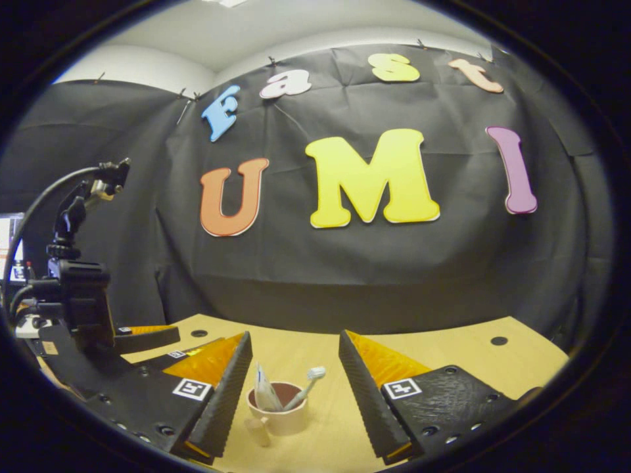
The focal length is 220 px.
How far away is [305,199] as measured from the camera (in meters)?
0.60

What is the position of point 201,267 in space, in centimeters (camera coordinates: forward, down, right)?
(68.4, 12.9, -41.8)

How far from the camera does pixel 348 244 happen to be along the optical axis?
21.33 inches

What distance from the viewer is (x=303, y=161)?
62.1 cm

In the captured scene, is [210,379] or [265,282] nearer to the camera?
[210,379]

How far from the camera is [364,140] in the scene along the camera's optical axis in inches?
22.02

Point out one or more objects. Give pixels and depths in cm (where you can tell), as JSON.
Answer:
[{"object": "wooden desktop", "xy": [442, 355], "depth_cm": 35.0}, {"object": "toothpaste tube", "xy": [265, 395]}, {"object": "white toothbrush", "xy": [309, 382]}]

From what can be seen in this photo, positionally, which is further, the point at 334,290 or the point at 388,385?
the point at 334,290

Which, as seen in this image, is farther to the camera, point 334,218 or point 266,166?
point 266,166

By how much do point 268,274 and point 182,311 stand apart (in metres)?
0.50

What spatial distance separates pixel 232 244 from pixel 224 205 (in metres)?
0.17

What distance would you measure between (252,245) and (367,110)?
63.5 centimetres

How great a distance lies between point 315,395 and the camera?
276 mm

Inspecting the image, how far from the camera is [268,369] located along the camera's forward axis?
0.37 m

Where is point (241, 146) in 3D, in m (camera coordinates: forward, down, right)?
(0.725, -0.410, -0.284)

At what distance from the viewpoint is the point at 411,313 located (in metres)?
0.48

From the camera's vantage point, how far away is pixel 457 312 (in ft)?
1.45

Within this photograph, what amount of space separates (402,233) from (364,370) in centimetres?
46.9
